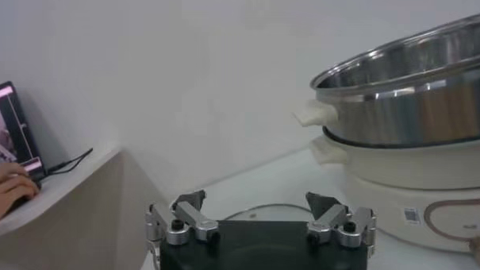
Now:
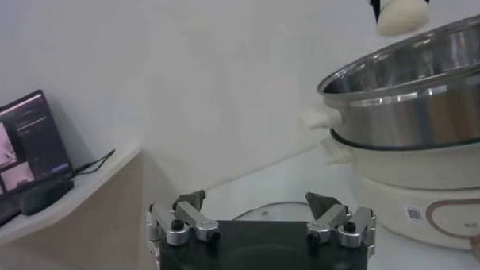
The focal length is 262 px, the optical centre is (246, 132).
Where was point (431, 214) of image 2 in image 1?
[429, 216]
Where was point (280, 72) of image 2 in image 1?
[269, 70]
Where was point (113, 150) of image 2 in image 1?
[91, 149]
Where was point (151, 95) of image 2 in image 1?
[134, 91]
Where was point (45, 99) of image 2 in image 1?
[16, 93]
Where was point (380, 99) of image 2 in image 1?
[376, 94]
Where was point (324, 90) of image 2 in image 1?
[318, 86]
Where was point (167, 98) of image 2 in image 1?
[150, 94]
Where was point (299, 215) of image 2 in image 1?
[288, 218]
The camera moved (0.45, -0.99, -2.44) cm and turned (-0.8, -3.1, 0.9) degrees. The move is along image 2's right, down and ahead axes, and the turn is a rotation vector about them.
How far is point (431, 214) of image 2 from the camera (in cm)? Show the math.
Match in image 1: (429, 216)
Lens distortion: small
Corrected for the turn = (429, 216) rotated by (0.8, 3.1, -0.9) degrees = (451, 212)
Shift in x = 451 - 431 = 20 px
Pixels from centre = 451 - 246 = 205 px
Depth = (focal length * move right - pixels from centre * move ahead) / shift = (262 * 0.45 - 205 * (-2.44)) / 20 = (117.9 - (-500.2)) / 20 = 618.1 / 20 = 30.9 cm
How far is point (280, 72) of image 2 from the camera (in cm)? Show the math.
Match in image 1: (269, 70)
Lens distortion: small
Corrected for the turn = (269, 70) rotated by (0.8, 3.1, -0.9) degrees = (282, 65)
Shift in y = 65 - 72 = -7 px, too small to triangulate
Depth by eye ~ 67.4 cm
